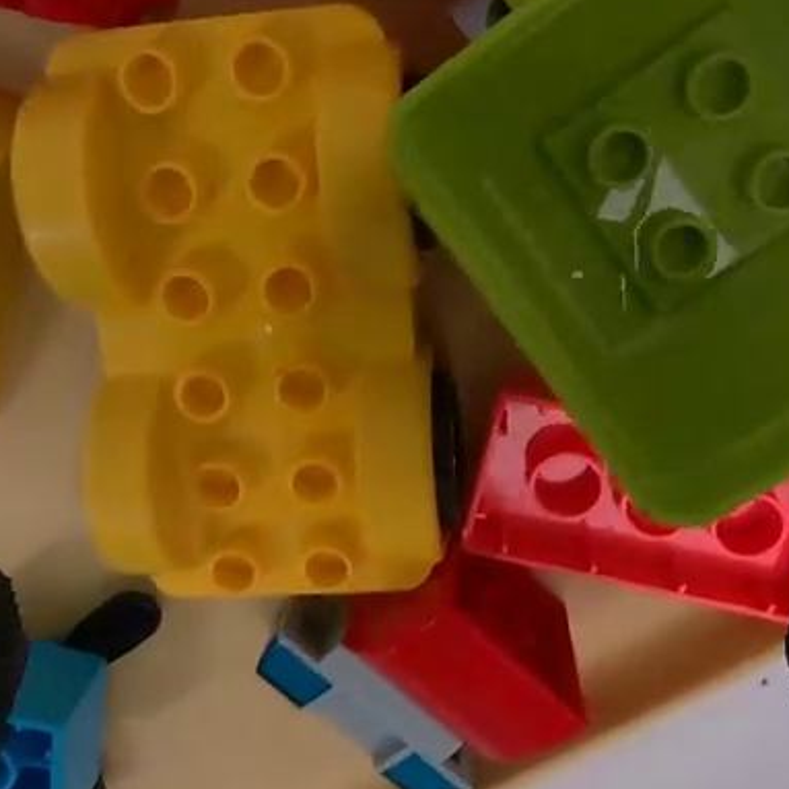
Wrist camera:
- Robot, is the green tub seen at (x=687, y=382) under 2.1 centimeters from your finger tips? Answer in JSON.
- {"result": false}
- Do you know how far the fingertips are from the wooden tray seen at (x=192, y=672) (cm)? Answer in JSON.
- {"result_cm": 10.2}
